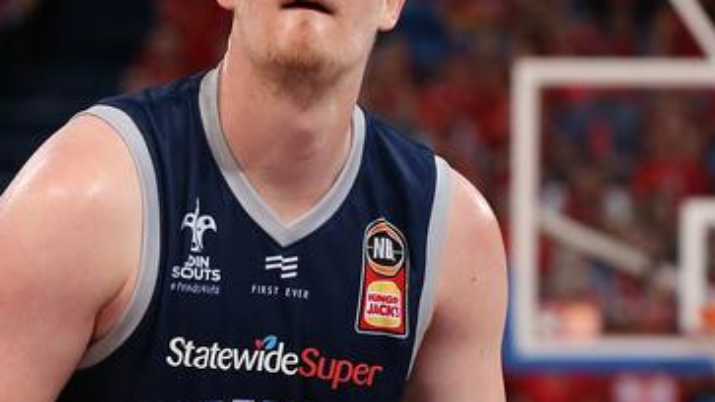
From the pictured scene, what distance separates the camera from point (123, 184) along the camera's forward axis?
667 centimetres

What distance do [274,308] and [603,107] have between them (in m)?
18.6

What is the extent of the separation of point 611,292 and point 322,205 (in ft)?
48.8

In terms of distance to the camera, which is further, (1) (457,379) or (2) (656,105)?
(2) (656,105)

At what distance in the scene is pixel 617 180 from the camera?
24.3 metres

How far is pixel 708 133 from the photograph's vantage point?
24.8 metres

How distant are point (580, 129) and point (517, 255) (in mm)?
5356

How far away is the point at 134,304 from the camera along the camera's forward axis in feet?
21.8

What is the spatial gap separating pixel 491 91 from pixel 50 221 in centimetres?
1998

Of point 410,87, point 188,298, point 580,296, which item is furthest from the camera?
point 410,87

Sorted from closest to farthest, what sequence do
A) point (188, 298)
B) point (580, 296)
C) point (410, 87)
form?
1. point (188, 298)
2. point (580, 296)
3. point (410, 87)

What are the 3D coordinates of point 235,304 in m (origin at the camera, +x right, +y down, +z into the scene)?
(-0.19, 0.16, 6.79)

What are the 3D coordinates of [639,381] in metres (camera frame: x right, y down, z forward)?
(1.50, 0.96, 23.32)

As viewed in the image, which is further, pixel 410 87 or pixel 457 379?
pixel 410 87

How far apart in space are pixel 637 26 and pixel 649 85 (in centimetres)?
782

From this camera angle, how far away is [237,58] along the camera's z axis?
23.1 feet

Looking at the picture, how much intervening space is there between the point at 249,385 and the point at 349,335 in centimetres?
23

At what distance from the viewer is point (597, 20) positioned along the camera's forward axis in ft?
93.0

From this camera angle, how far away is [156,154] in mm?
6874

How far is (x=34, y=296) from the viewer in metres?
6.43

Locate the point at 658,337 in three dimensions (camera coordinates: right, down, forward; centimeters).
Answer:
(135, 61, 1965)

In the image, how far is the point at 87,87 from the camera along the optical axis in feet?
103
